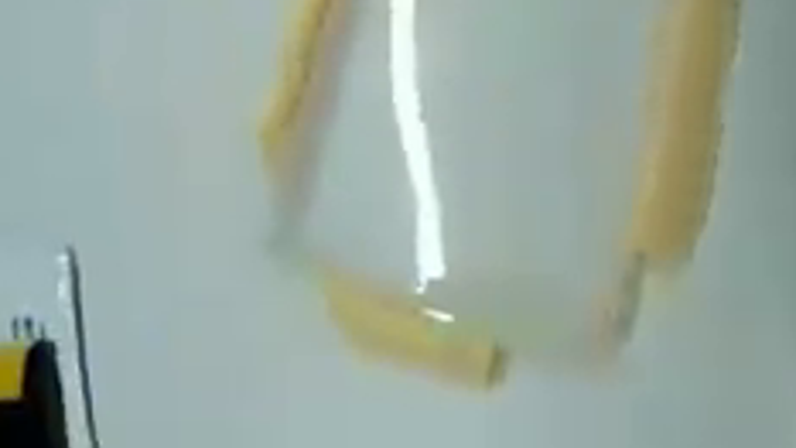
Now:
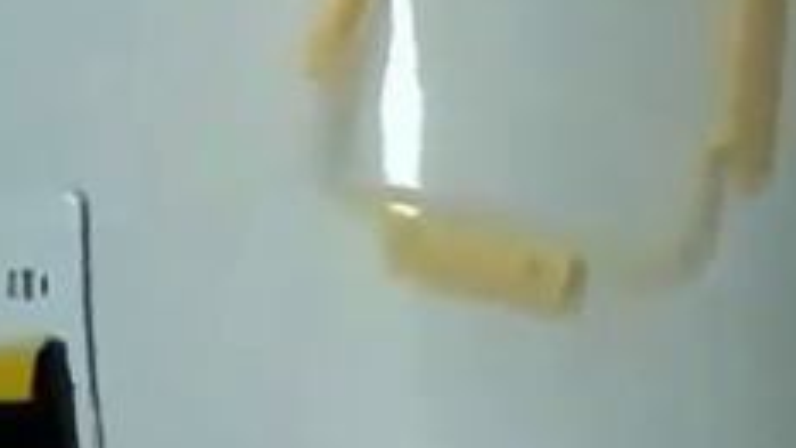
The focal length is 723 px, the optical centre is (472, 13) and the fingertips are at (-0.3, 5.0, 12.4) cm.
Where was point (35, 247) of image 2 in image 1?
[30, 297]
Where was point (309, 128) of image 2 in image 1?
[266, 203]
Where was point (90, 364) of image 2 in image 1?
[85, 405]
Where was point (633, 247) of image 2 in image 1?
[554, 329]
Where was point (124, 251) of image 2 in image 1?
[112, 309]
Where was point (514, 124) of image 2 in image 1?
[447, 209]
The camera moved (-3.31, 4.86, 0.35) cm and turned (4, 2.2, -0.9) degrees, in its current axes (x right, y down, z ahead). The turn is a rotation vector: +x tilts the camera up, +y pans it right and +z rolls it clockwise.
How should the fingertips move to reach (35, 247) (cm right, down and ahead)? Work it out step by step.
Same point in image 1: (30, 297)
Lens distortion: too large to triangulate
Depth ≈ 25.2 cm
Right of the camera ≈ -18.4 cm
Down from the camera ≈ 9.8 cm
Offset = (right, down, depth) - fingertips = (-18.4, 9.8, 25.2) - (-0.3, 5.0, 12.4) = (-18.1, 4.8, 12.8) cm
If I closed now, would that point be between the fingertips? no
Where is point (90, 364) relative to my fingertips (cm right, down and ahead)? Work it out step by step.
Same point in image 1: (85, 405)
Lens distortion: too large to triangulate
Depth ≈ 23.0 cm
Right of the camera ≈ -15.0 cm
Down from the camera ≈ 13.7 cm
Offset = (right, down, depth) - fingertips = (-15.0, 13.7, 23.0) - (-0.3, 5.0, 12.4) = (-14.7, 8.7, 10.6) cm
If I closed now, would that point be between the fingertips? no
